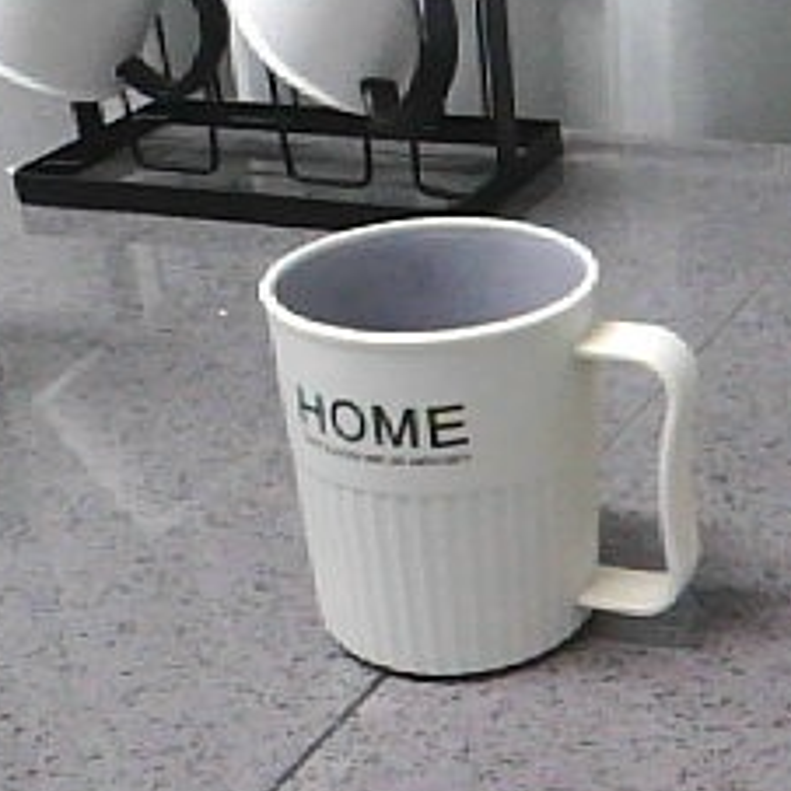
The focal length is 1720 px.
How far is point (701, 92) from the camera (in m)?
0.837
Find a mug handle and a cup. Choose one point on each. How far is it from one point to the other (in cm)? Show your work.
Mug handle: at (638, 344), depth ≈ 41.1 cm
Cup: at (442, 344), depth ≈ 39.1 cm
Offset across the image ≈ 4.6 cm
Depth offset = 41.1 − 39.1 = 2.0 cm
Straight-line distance = √(offset across the image² + depth offset²) = √(4.6² + 2.0²) = 5.0 cm
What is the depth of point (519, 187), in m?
0.766
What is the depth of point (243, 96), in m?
0.859
